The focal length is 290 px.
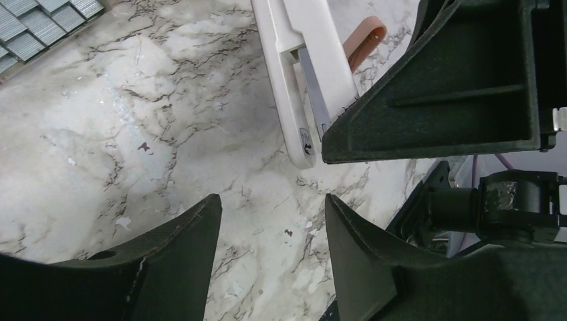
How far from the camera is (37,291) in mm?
42

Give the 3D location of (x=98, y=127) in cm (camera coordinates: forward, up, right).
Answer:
(16.5, 2.1, -10.8)

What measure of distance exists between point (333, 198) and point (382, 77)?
0.06 m

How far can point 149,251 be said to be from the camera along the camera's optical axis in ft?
0.25

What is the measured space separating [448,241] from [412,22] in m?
0.36

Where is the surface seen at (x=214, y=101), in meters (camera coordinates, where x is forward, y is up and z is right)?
(0.216, 0.046, -0.053)

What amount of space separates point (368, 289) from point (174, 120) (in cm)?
16.7

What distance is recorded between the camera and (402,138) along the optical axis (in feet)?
0.41

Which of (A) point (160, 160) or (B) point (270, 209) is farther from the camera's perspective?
(B) point (270, 209)

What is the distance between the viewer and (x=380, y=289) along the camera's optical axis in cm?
6.4

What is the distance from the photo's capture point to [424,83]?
0.12m

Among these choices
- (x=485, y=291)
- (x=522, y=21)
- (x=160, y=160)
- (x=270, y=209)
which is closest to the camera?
(x=485, y=291)

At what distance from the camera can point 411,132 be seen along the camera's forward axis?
12.5 centimetres

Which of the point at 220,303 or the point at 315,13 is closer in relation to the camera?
the point at 315,13

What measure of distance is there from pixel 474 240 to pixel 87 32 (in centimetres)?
60.0

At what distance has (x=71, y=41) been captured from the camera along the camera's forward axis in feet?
0.52

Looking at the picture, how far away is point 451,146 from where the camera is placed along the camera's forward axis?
0.381 ft

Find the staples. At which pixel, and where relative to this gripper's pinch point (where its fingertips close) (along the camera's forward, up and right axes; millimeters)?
[30,27], offset (-7, 86, -119)
